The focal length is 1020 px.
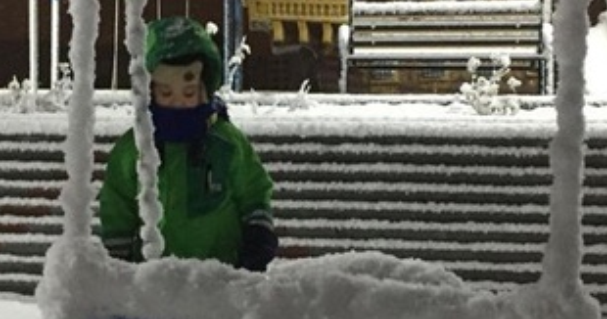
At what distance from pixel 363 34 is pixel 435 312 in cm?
1007

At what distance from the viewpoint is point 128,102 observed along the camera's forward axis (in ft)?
30.2

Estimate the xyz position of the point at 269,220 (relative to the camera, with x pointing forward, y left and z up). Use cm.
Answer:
(309, 10, -18)

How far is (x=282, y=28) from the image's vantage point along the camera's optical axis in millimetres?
12296

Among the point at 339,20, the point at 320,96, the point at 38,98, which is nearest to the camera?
the point at 38,98

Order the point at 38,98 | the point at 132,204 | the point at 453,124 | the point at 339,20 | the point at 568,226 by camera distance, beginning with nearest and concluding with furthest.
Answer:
the point at 568,226
the point at 132,204
the point at 453,124
the point at 38,98
the point at 339,20

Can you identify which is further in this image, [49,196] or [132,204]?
[49,196]

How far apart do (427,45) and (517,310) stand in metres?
9.95

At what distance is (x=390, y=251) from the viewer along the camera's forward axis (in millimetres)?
6997

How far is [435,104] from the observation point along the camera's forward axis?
9501mm

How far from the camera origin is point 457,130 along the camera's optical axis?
280 inches

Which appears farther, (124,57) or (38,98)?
(124,57)

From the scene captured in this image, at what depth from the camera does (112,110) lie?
8.25 m

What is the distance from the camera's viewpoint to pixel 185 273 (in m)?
2.03

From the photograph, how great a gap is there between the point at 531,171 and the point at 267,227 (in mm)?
4218

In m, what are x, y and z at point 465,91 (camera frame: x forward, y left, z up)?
(8.51, -1.33, 0.57)

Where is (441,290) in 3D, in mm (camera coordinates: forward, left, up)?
(1890, -250, -238)

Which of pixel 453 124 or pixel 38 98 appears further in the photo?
pixel 38 98

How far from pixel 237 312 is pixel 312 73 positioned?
35.8 ft

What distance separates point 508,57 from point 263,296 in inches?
338

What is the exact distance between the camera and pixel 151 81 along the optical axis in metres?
3.08

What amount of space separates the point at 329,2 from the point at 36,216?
6.27m

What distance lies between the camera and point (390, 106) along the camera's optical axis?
9490mm
